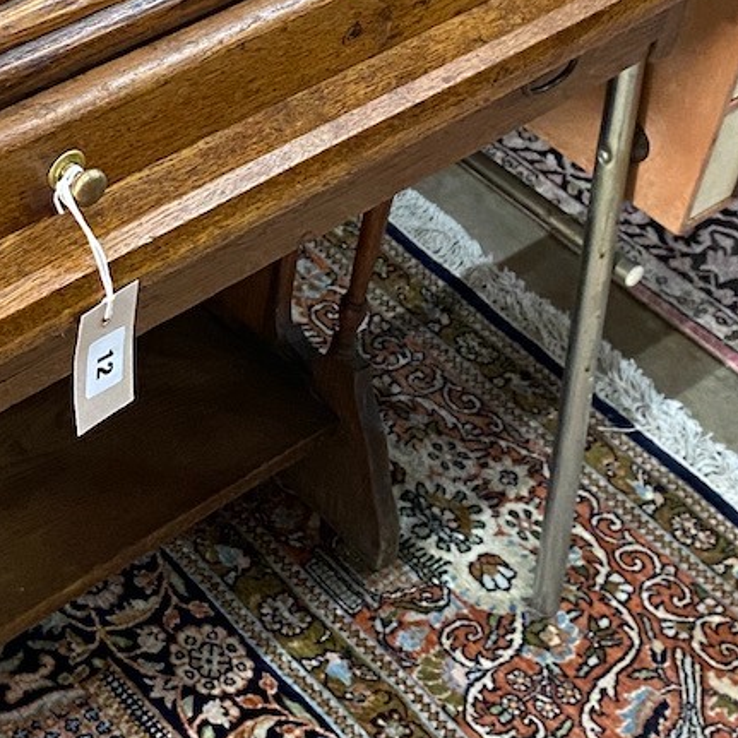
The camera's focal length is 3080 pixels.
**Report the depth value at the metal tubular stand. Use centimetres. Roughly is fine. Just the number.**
226

